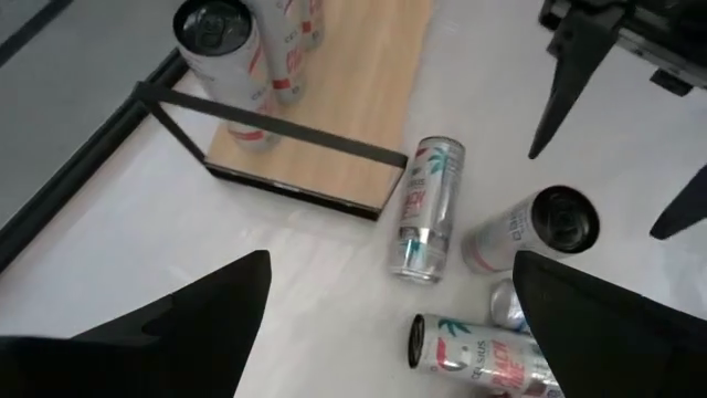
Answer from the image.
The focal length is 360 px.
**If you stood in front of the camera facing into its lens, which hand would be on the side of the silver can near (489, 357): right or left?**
Left.

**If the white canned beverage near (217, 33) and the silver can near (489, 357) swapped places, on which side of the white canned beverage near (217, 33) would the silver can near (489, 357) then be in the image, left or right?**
Left.

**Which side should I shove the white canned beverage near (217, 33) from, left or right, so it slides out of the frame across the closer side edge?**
Right.

